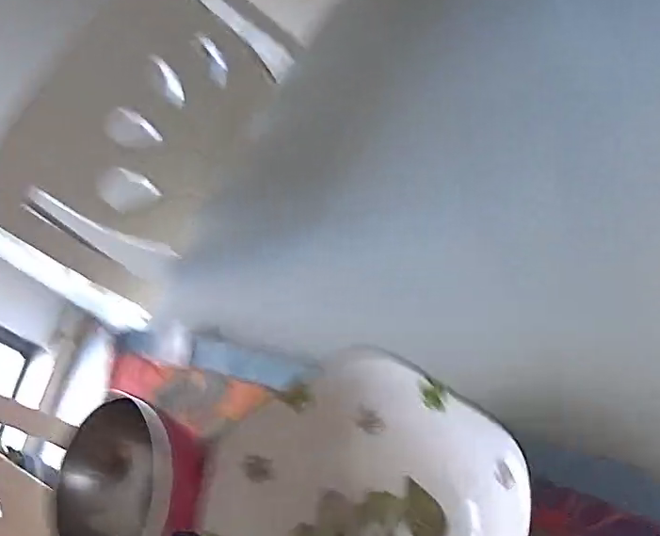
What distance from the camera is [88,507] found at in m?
0.32

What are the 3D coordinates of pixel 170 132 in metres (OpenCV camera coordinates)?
(-0.155, -0.135, 0.542)

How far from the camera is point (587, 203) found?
332 millimetres

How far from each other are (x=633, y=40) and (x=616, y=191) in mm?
155

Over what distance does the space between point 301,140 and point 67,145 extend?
20.7cm

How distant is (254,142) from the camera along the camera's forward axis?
59.4 cm

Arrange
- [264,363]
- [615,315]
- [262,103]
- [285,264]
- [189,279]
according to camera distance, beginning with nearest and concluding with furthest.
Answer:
[615,315], [264,363], [285,264], [189,279], [262,103]

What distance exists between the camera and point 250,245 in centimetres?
45.4

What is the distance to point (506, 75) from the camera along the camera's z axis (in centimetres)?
42.3

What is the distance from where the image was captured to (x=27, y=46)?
774mm

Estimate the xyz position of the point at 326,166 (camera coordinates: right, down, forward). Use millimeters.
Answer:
(-4, -81, 461)

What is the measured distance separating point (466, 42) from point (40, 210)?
38.3 centimetres

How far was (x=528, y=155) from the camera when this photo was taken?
1.219ft

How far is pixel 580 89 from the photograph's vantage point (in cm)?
38.3

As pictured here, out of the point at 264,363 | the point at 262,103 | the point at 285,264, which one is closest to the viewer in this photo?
the point at 264,363

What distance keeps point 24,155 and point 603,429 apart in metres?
0.47

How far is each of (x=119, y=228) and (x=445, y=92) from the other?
0.30 metres

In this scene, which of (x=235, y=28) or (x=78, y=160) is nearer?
(x=78, y=160)

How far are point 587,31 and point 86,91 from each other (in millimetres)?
422

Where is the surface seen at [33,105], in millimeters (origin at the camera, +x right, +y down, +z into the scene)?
(-255, -148, 441)

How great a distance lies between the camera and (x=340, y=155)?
0.46 m

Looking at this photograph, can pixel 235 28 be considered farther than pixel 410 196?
Yes

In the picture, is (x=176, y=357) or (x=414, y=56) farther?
(x=414, y=56)
